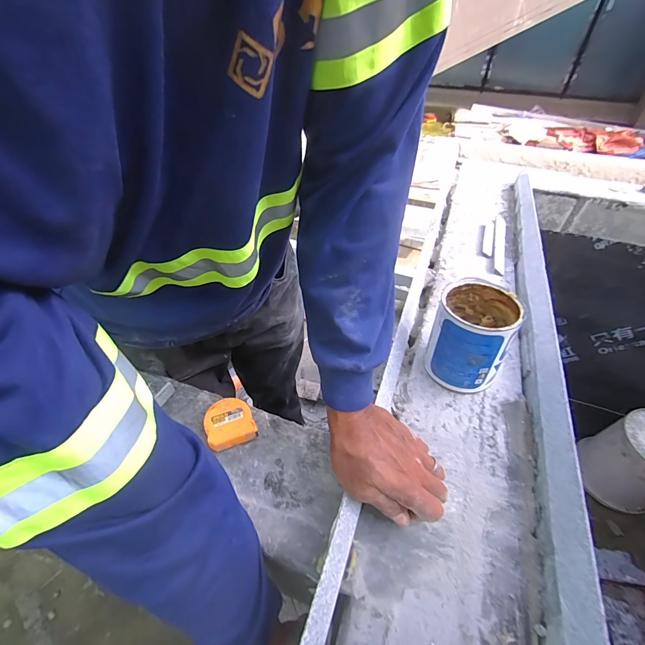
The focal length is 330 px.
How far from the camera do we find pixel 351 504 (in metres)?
0.33

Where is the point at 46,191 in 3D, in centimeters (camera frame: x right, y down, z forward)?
(-12.0, -5.7, 14.7)

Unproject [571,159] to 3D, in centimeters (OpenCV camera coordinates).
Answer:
(82.7, -54.0, 111.4)

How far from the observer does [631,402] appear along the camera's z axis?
1.33m

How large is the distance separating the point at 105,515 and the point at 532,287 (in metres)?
0.69

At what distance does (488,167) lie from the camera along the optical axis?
44.61 inches

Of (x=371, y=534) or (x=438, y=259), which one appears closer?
(x=371, y=534)

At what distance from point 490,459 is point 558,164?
1166 mm

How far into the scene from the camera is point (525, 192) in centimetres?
88.2

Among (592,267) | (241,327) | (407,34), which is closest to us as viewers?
(407,34)

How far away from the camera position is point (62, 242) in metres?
0.17

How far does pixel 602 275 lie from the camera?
112.3 centimetres

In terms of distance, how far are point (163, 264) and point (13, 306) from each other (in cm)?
14.3

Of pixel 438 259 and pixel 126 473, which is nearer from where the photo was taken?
pixel 126 473

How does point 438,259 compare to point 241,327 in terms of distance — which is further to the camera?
point 438,259

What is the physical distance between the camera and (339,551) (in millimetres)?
304

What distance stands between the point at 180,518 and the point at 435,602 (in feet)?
0.82

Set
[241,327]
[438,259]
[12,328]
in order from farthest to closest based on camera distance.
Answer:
[438,259] > [241,327] > [12,328]

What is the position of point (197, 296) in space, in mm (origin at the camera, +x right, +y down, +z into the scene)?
(-146, -30, 392)

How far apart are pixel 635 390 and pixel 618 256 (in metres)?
0.62

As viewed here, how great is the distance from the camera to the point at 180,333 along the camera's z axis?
451 mm

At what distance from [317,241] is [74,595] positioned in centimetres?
159.1

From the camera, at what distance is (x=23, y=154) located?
0.13m
